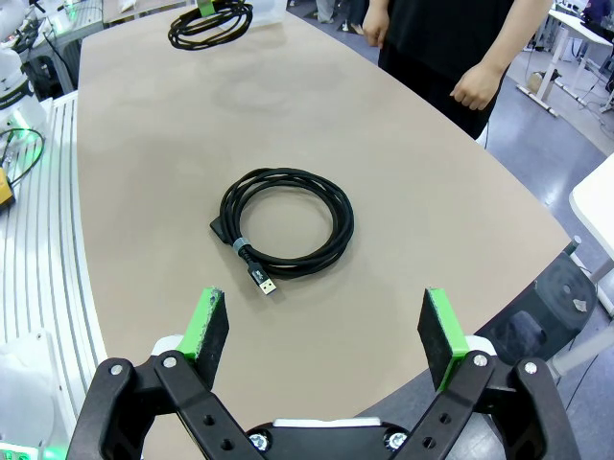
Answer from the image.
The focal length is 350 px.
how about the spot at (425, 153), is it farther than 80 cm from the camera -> No
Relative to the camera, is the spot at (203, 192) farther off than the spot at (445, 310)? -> Yes
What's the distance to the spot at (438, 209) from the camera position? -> Around 42.6 cm
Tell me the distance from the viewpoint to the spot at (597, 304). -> Around 134.5 cm
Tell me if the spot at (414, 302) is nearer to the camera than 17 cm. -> No
